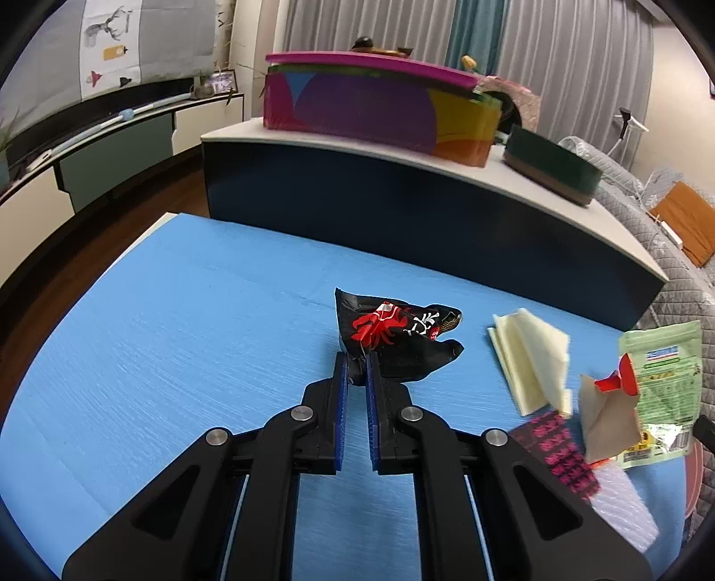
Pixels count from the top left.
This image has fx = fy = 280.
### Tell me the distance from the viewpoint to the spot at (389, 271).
250 mm.

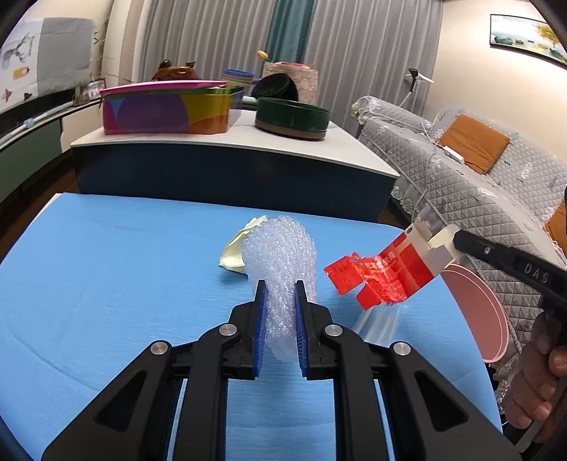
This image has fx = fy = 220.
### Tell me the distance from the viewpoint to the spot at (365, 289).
169 mm.

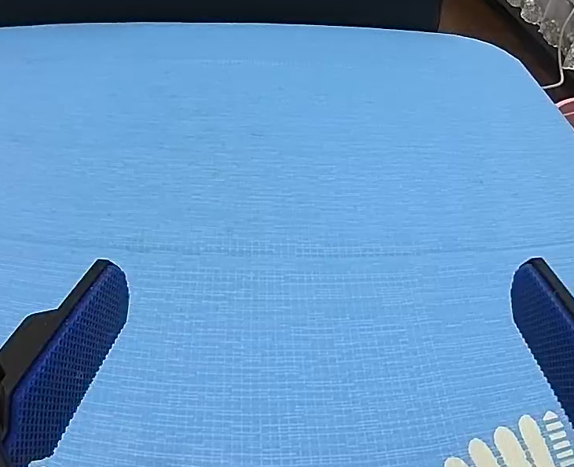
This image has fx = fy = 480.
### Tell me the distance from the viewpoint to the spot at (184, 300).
240 mm.

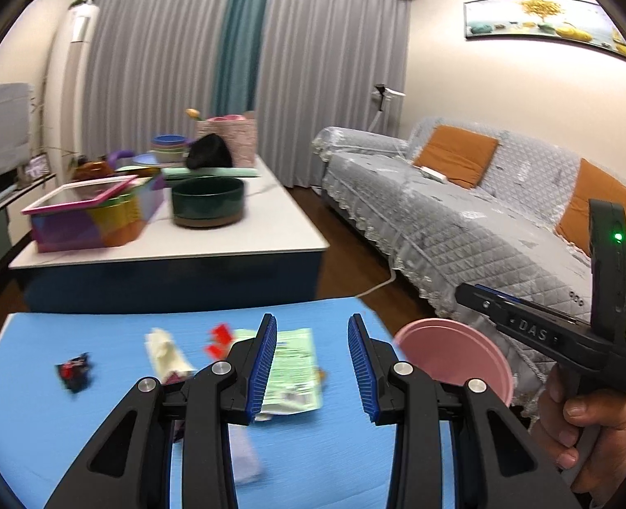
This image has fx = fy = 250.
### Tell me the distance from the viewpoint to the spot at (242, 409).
62 mm.

